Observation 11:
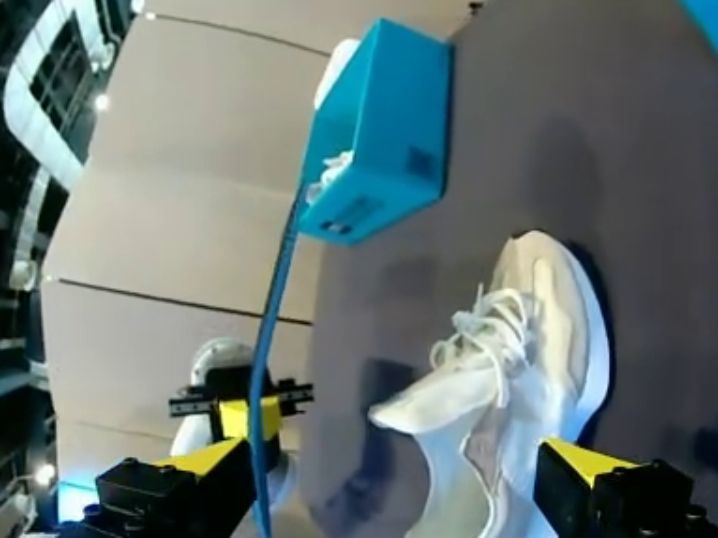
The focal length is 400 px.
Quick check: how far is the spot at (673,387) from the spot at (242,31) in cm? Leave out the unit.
221.0
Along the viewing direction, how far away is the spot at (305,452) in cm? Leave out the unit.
93.9
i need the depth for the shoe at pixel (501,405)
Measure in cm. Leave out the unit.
23.2
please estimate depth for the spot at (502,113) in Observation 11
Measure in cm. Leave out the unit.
44.4
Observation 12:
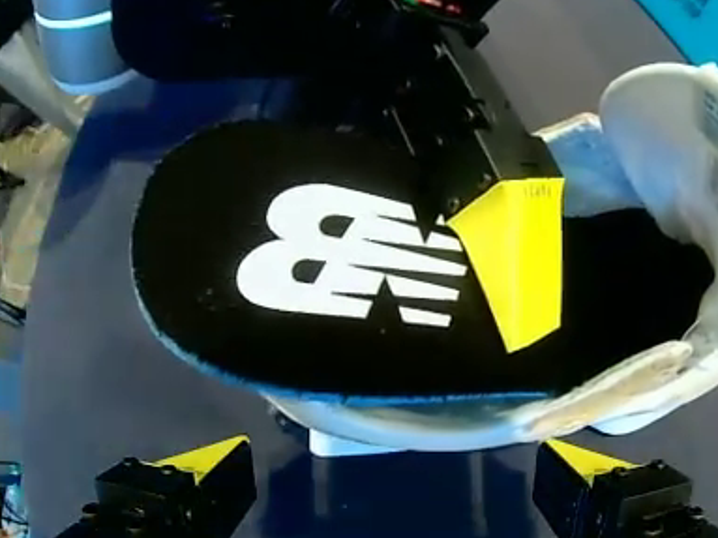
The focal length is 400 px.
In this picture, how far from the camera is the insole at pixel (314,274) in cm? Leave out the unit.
7.6
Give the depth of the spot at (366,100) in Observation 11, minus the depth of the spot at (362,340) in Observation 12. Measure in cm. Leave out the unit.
44.2
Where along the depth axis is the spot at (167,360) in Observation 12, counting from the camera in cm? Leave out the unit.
20.7
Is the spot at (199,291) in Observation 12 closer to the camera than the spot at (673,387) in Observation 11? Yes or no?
yes
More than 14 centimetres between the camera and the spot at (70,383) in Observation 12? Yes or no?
yes
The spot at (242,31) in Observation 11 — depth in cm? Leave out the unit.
174.4
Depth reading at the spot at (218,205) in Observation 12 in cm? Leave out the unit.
7.4
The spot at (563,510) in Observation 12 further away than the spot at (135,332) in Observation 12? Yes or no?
no
